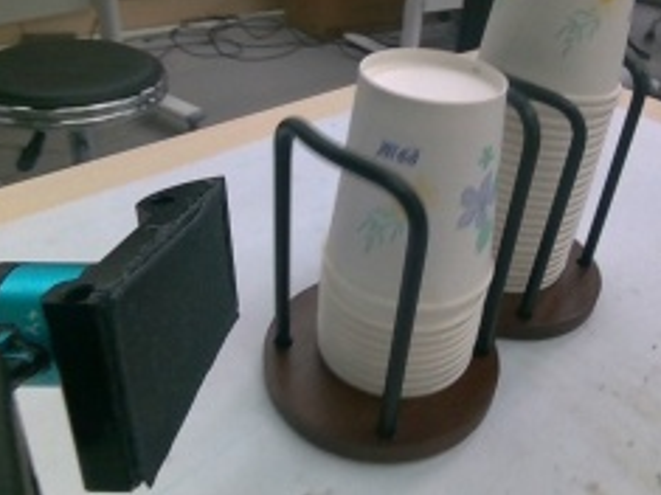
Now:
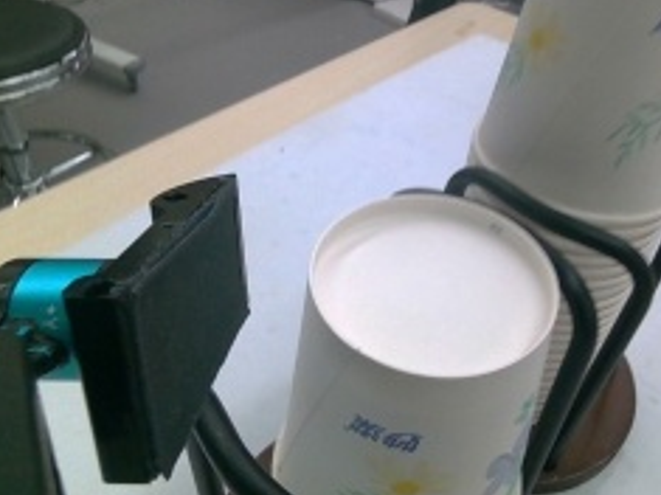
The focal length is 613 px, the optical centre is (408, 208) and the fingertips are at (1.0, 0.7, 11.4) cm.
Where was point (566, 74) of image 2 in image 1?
out of view
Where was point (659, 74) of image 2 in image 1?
out of view
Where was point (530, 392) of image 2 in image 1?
[488, 145]
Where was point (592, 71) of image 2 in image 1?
out of view
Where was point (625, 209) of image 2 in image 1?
[573, 90]
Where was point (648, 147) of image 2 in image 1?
[584, 43]
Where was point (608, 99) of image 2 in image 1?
[555, 9]
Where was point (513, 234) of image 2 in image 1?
[487, 70]
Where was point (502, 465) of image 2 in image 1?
[471, 199]
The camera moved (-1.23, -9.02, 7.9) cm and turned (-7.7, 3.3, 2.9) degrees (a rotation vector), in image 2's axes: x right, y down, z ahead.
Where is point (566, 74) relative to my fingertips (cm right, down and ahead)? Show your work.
Same point in image 1: out of view, so can't triangulate
Depth by eye ~ 16.7 cm
Right of the camera = (x - centre x) * depth / focal length = (566 - 408) * 16.7 / 613 = 4.3 cm
Down from the camera = (y - centre y) * depth / focal length = (74 - 208) * 16.7 / 613 = -3.7 cm
From the fingertips = (right, down, depth) - fingertips = (4.3, -3.7, 16.7) - (1.0, 0.7, 11.4) = (3.3, -4.4, 5.3) cm
Between the fingers? no
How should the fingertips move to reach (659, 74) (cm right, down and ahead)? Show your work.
Same point in image 1: out of view, so can't triangulate
Depth by eye ~ 16.0 cm
Right of the camera = (x - centre x) * depth / focal length = (659 - 408) * 16.0 / 613 = 6.6 cm
Down from the camera = (y - centre y) * depth / focal length = (74 - 208) * 16.0 / 613 = -3.5 cm
From the fingertips = (right, down, depth) - fingertips = (6.6, -3.5, 16.0) - (1.0, 0.7, 11.4) = (5.6, -4.2, 4.6) cm
Between the fingers? no
